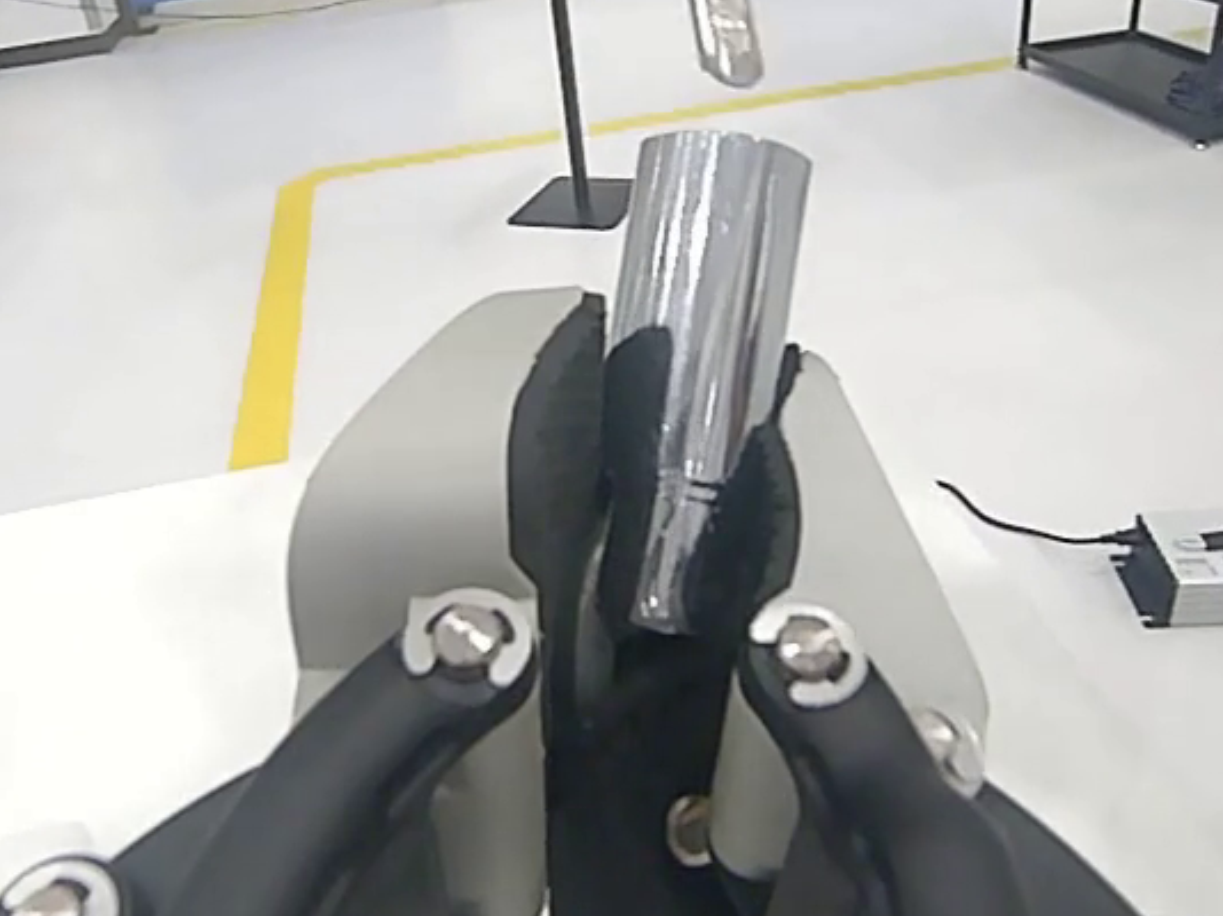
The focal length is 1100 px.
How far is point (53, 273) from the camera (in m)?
2.68
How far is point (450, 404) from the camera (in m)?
0.09
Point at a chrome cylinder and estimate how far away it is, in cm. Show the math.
Pixel: (704, 351)
Opposite edges: (661, 633), (723, 133)
Span in the image = sqrt((723 - 661)^2 + (633 - 133)^2) = 504 px
Real span: about 5.0 cm
Distance from the camera = focal length * real span / span in the image = 1100 * 5.0 / 504 = 10.9 cm
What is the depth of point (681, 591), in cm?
10.6
